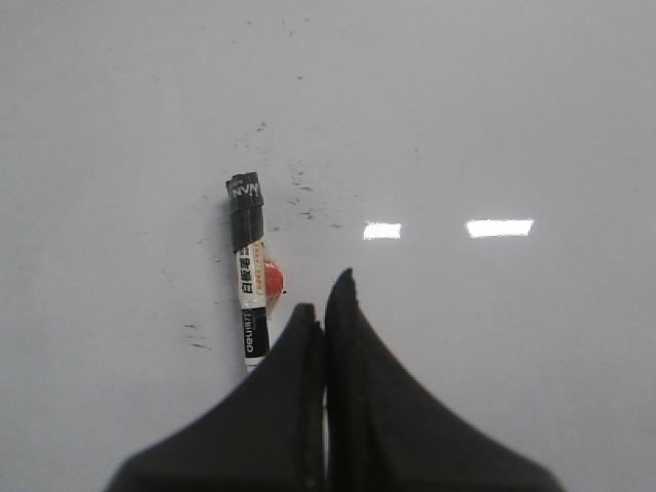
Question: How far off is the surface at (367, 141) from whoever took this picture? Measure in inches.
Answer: 13.0 inches

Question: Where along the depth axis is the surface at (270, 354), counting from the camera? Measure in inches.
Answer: 3.7 inches

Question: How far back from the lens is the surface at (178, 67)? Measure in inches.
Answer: 13.2 inches

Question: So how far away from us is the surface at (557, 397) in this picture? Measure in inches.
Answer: 12.4 inches

